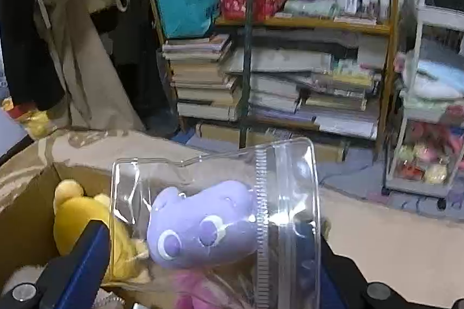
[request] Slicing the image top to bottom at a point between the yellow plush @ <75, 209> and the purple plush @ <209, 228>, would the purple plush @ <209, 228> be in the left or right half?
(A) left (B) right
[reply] B
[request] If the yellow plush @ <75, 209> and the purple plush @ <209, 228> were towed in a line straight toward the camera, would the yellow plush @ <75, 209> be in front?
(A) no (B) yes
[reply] A
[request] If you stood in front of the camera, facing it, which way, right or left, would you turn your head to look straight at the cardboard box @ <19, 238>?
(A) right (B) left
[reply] A
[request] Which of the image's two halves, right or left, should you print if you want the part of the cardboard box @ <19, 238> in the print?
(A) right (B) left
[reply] B
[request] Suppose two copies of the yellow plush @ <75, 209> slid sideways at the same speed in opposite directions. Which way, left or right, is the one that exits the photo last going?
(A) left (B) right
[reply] B
